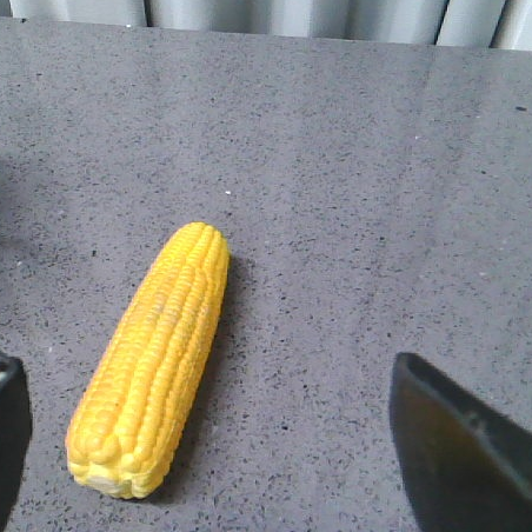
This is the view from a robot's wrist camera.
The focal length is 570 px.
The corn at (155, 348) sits 0.267 m from the camera.
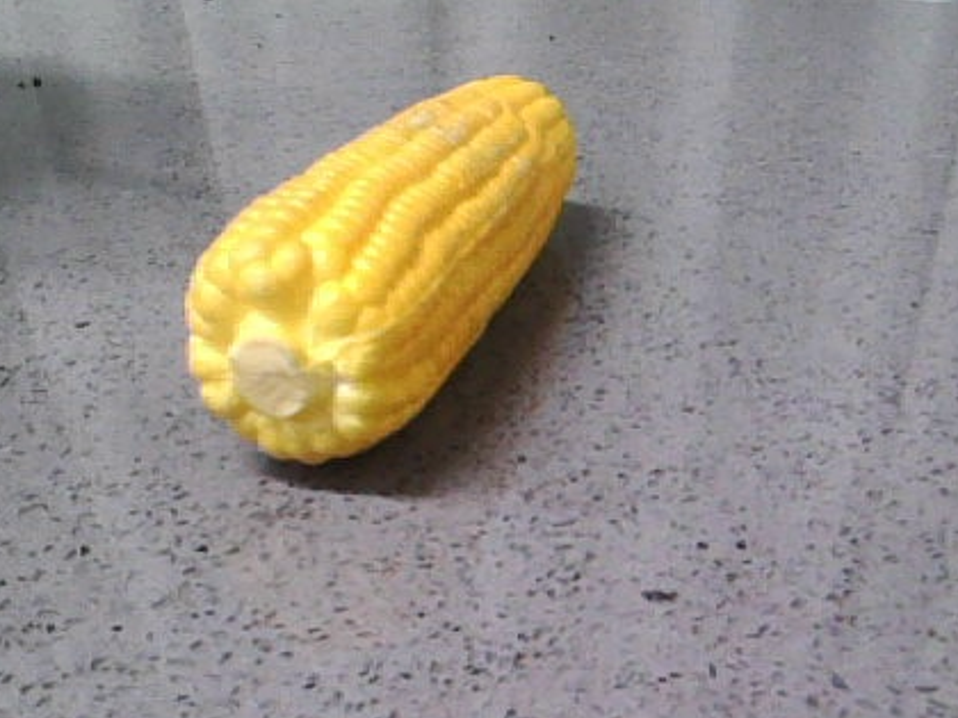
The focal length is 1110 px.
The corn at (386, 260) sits 0.207 m from the camera.
